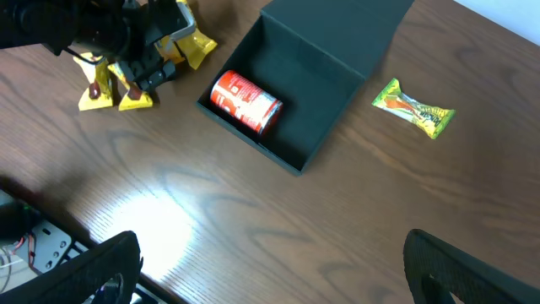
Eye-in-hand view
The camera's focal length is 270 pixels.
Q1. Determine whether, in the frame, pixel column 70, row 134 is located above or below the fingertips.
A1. above

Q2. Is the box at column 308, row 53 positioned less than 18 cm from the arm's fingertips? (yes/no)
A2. no

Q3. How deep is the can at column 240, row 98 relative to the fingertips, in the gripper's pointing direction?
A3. 35.1 cm

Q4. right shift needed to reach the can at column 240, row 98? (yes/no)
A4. no

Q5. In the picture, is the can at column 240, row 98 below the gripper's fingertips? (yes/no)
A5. no

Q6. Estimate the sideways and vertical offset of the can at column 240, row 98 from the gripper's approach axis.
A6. left: 4.4 cm; down: 3.2 cm

